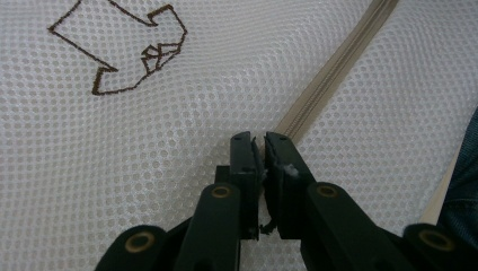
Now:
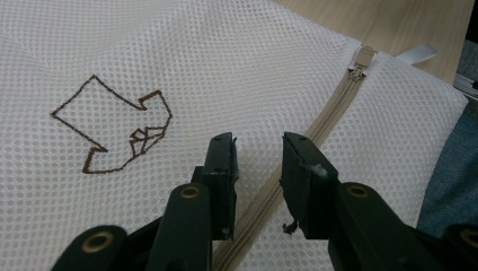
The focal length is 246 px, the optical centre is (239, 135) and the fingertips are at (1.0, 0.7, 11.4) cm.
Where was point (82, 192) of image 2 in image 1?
[94, 114]
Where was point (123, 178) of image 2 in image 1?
[138, 96]
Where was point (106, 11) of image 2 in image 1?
out of view
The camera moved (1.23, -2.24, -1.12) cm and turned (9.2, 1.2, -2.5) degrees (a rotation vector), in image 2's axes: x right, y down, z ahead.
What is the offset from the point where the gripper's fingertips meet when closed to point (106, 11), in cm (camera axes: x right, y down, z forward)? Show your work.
In image 1: out of view, so can't triangulate
Depth by eye ≈ 18.3 cm
Right of the camera = (x - centre x) · depth / focal length = (106 - 239) · 18.3 / 246 = -9.9 cm
Down from the camera = (y - centre y) · depth / focal length = (11 - 135) · 18.3 / 246 = -9.2 cm
From the fingertips = (right, down, depth) - fingertips = (-9.9, -9.2, 18.3) - (1.0, 0.7, 11.4) = (-10.9, -9.9, 6.9) cm
Between the fingers? no
